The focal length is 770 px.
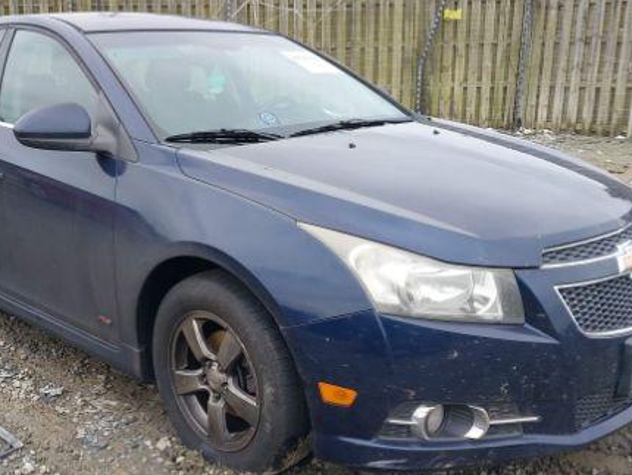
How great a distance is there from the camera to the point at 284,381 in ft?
8.45

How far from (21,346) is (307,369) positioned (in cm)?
219

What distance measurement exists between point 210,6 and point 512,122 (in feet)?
16.4

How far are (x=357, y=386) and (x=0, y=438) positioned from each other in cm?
164

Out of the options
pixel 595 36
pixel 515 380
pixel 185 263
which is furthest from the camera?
pixel 595 36

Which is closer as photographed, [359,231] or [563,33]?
[359,231]

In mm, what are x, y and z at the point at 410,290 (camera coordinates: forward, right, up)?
(2389, 290, -163)

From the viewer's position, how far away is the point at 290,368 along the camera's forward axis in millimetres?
2578

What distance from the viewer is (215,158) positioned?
9.43ft

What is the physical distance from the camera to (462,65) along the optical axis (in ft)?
39.9

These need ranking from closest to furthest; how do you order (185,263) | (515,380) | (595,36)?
(515,380) → (185,263) → (595,36)

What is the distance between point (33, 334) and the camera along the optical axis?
4.17 m

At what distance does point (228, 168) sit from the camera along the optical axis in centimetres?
279

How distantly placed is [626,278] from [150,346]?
1.80m

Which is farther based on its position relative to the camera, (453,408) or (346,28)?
(346,28)

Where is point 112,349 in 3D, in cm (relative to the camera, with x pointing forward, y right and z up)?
(319, -86, -47)

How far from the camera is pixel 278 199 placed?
2.62 metres

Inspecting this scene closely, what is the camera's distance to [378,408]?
2.44 meters

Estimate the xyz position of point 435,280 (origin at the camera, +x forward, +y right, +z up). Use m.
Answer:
(2.40, 0.37, -0.13)

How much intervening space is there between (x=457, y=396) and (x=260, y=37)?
2.48 meters

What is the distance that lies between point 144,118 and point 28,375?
1.49m

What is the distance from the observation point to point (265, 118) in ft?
11.2
